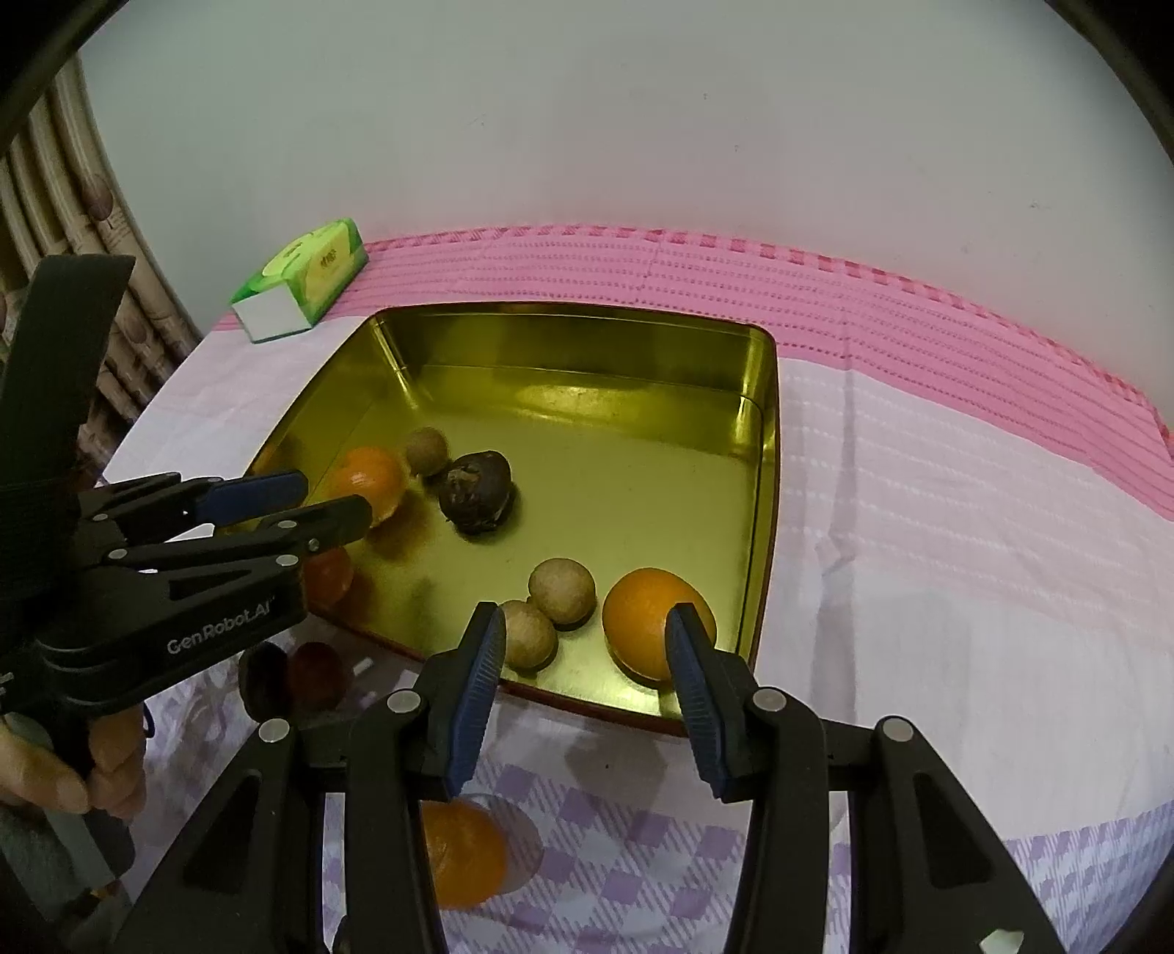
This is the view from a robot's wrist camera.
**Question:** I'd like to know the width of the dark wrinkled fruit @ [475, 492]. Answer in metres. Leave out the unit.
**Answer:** 0.035

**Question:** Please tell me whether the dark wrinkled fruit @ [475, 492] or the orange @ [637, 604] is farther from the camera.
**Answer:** dark wrinkled fruit

